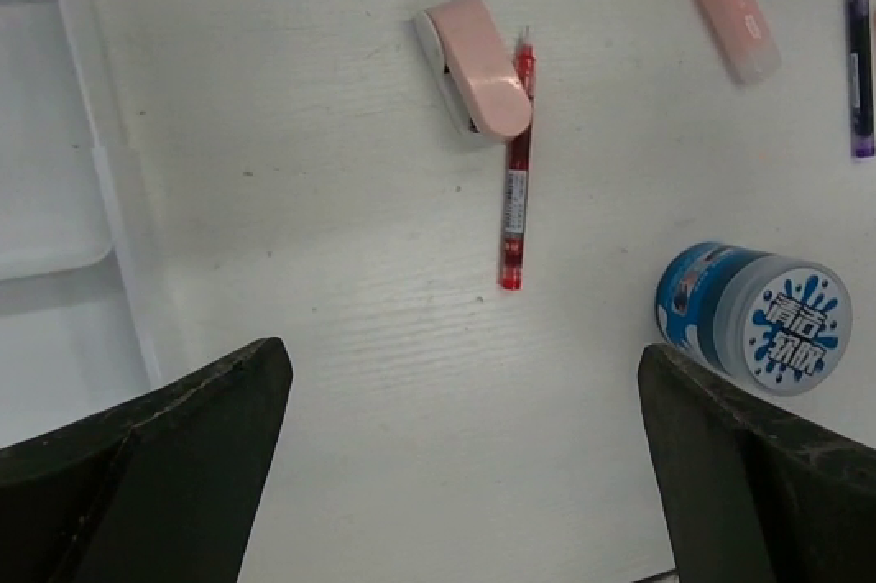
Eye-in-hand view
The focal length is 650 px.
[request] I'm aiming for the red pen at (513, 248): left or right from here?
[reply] right
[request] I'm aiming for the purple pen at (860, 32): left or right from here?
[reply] right
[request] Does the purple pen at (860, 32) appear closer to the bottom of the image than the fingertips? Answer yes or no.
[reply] no
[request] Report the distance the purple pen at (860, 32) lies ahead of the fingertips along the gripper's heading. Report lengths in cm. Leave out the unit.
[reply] 24.6
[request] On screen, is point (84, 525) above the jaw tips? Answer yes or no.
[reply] no
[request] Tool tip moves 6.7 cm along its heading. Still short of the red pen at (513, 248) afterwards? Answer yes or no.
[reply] yes
